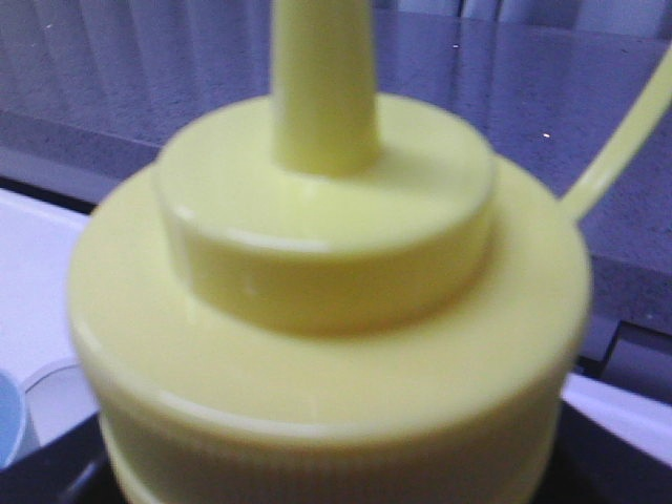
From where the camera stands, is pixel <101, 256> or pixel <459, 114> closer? pixel <101, 256>
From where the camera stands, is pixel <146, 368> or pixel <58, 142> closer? pixel <146, 368>
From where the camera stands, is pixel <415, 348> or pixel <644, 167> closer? pixel <415, 348>
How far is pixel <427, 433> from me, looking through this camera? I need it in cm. 4.6
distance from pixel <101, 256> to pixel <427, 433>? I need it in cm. 4.0
